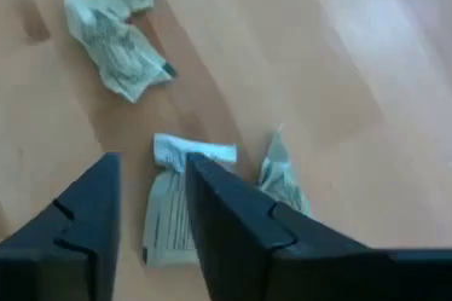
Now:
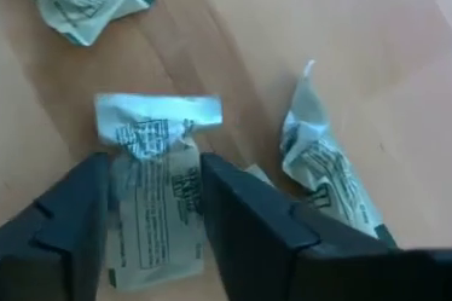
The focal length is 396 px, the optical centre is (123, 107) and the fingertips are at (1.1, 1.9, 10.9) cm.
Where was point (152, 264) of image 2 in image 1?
[175, 247]
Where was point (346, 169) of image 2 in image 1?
[302, 198]
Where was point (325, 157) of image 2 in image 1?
[289, 188]
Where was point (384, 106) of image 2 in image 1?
[332, 158]
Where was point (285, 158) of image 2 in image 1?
[262, 186]
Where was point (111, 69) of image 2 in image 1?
[145, 119]
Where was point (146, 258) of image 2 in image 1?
[172, 242]
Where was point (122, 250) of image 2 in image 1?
[156, 235]
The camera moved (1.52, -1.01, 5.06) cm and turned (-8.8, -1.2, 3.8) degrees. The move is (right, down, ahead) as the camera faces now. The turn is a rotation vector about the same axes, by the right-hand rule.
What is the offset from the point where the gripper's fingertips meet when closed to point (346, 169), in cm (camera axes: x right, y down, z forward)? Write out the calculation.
Same point in image 1: (302, 198)
Lens distortion: small
Corrected for the turn = (302, 198) rotated by (8.8, 1.2, -3.8) degrees = (312, 124)
Disparity in y = 124 − 169 = -45 px
Pixels from centre = 124 − 107 = 17 px
Depth = (focal length × move down − pixels from centre × move ahead) ÷ disparity = (396 × (-1.01) − 17 × 5.06) ÷ (-45) = (-399.96 − 86.02) ÷ (-45) = -485.98 ÷ (-45) = 10.8 cm
Right of the camera = (x − centre x) × depth ÷ focal length = (346 − 123) × 10.8 ÷ 396 = 6.1 cm
Down from the camera = (y − centre y) × depth ÷ focal length = (169 − 107) × 10.8 ÷ 396 = 1.7 cm
From the fingertips = (right, down, depth) − fingertips = (6.1, 1.7, 10.8) − (1.1, 1.9, 10.9) = (5.0, -0.2, -0.1) cm
Between the fingers? no
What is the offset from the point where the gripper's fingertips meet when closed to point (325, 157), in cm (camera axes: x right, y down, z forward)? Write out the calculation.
Same point in image 1: (289, 188)
Lens distortion: small
Corrected for the turn = (289, 188) rotated by (8.8, 1.2, -3.8) degrees = (299, 115)
Disparity in y = 115 − 157 = -42 px
Pixels from centre = 115 − 107 = 8 px
Depth = (focal length × move down − pixels from centre × move ahead) ÷ disparity = (396 × (-1.01) − 8 × 5.06) ÷ (-42) = (-399.96 − 40.48) ÷ (-42) = -440.44 ÷ (-42) = 10.5 cm
Right of the camera = (x − centre x) × depth ÷ focal length = (325 − 123) × 10.5 ÷ 396 = 5.4 cm
Down from the camera = (y − centre y) × depth ÷ focal length = (157 − 107) × 10.5 ÷ 396 = 1.3 cm
From the fingertips = (right, down, depth) − fingertips = (5.4, 1.3, 10.5) − (1.1, 1.9, 10.9) = (4.3, -0.6, -0.4) cm
Between the fingers? maybe
